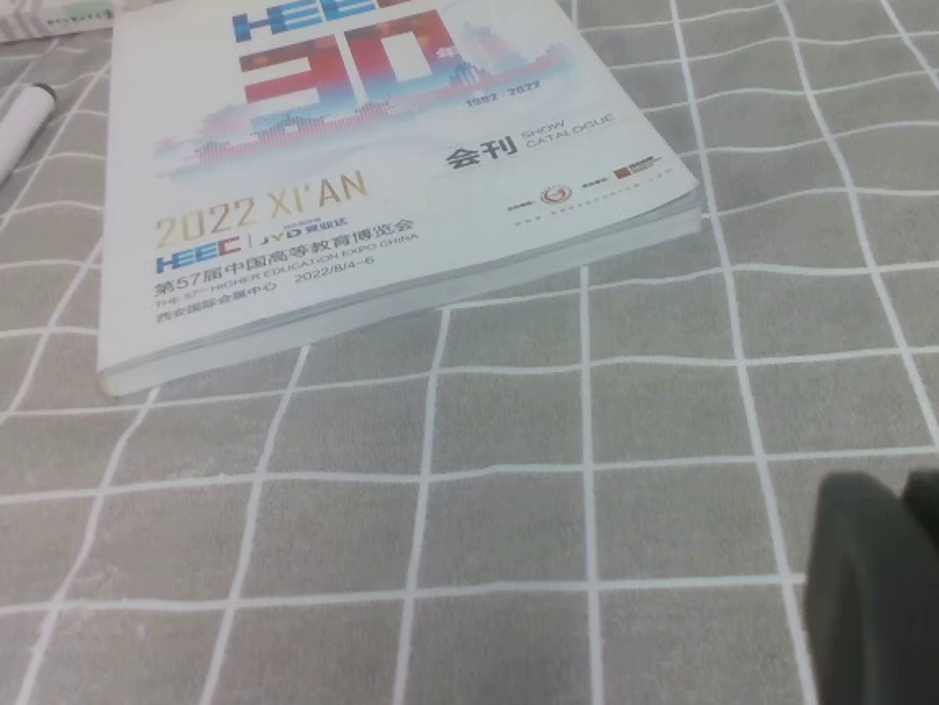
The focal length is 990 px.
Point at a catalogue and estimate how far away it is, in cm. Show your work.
Pixel: (328, 159)
Opposite edges: (105, 209), (609, 71)
Apparent size = √((609 − 105)² + (209 − 71)²) = 523 px
True size ≈ 21.0 cm
Distance = focal length × true size ÷ apparent size = 990 × 21.0 ÷ 523 = 39.8 cm
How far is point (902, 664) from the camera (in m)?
0.076
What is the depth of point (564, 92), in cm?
40.1
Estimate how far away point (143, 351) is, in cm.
33.1
